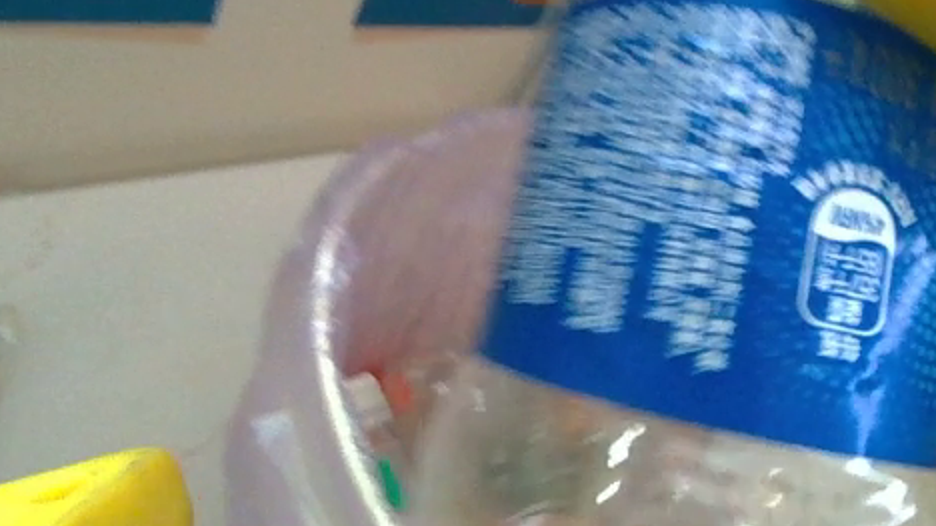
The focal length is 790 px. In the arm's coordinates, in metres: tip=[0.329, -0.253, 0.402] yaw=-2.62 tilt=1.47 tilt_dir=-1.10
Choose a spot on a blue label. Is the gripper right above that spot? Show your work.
Blue label: at (759, 171)
Going straight down, the gripper lands at: (580, 487)
Gap right in the image ≈ -0.006 m, after correcting for the viewing angle (in raw pixels, the point is right of the landing spot)
Gap up in the image ≈ 0.000 m
Image right, in the arm's axes = (cos(yaw), sin(yaw)) = (cos(-2.62), sin(-2.62)) = (-0.867, -0.498)
Image up, in the arm's axes = (-sin(yaw), cos(yaw)) = (0.498, -0.867)
Move = gap right × image right + gap up × image up = -0.006 × (-0.867, -0.498) + 0.000 × (0.498, -0.867) = (0.005, 0.003) m
Target = tip + move = (0.329, -0.253) + (0.005, 0.003) = (0.334, -0.250) m
Distance to move = √(0.005² + 0.003²) = 0.006 m
Lined up (within 0.02 m)? 0.006 < 0.02, so yes
